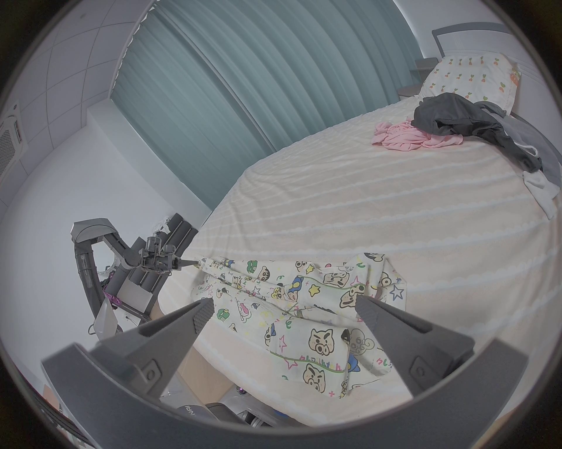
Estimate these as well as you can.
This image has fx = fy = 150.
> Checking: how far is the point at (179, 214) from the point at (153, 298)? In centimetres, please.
~135.6 centimetres.
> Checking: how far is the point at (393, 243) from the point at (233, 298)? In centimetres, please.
~38.8 centimetres.
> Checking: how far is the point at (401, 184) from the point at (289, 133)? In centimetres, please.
~134.8 centimetres.
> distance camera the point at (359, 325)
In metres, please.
~0.198 metres.
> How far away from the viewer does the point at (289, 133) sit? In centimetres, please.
~137.3 centimetres.
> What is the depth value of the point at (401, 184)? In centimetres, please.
~32.2 centimetres.
